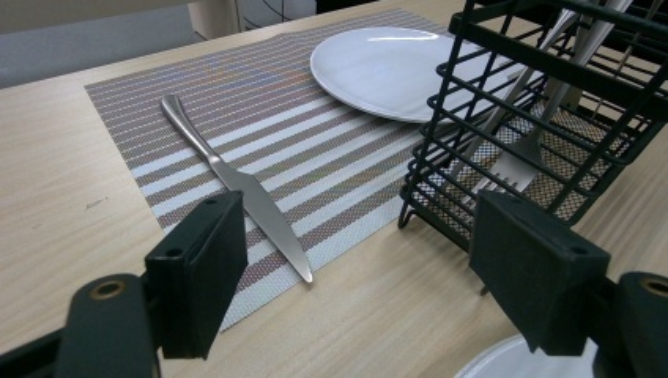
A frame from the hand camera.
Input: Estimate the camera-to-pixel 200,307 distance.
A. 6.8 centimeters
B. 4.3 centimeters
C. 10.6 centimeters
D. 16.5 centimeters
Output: A
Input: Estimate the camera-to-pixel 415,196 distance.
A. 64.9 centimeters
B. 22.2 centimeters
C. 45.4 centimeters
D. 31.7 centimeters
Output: B
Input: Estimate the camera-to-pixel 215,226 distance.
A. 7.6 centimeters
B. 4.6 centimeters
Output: A
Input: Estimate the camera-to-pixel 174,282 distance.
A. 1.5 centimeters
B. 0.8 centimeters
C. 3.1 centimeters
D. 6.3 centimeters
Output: D
